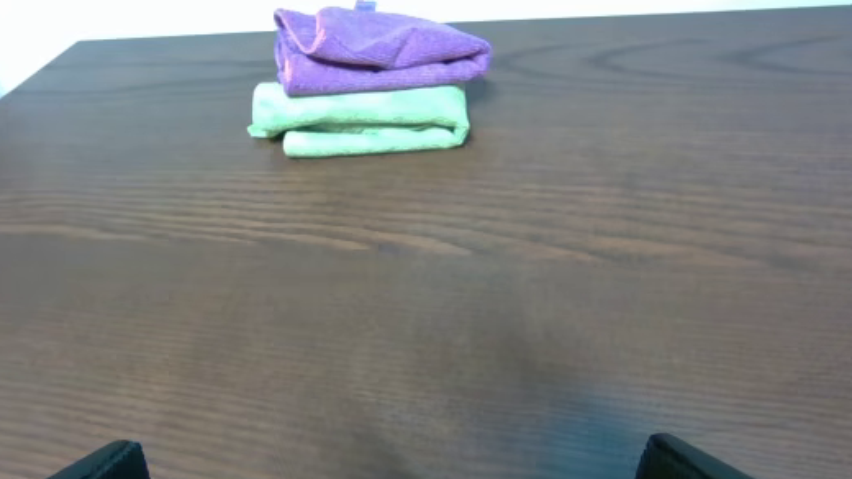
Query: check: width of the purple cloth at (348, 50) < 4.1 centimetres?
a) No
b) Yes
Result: a
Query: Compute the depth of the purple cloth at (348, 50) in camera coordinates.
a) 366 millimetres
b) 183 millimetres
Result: a
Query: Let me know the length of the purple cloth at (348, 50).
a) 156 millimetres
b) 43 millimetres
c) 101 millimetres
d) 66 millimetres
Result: a
